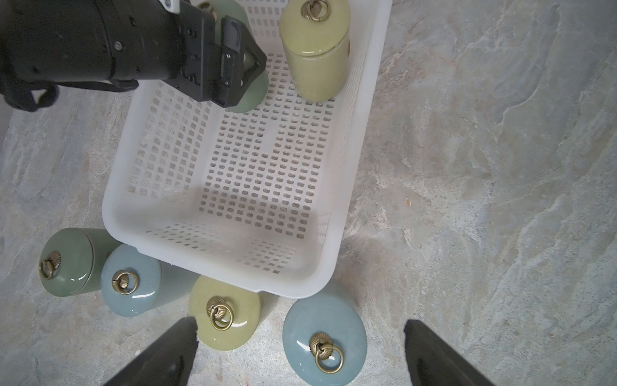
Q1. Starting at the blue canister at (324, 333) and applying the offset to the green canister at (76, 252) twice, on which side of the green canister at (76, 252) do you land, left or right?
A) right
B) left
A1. B

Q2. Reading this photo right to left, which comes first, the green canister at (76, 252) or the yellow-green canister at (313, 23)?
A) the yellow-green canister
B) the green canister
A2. A

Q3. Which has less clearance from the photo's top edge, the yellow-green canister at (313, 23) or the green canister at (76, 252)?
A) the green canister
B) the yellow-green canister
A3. B

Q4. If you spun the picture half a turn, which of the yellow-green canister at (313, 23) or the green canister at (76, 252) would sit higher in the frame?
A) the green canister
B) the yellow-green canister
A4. A

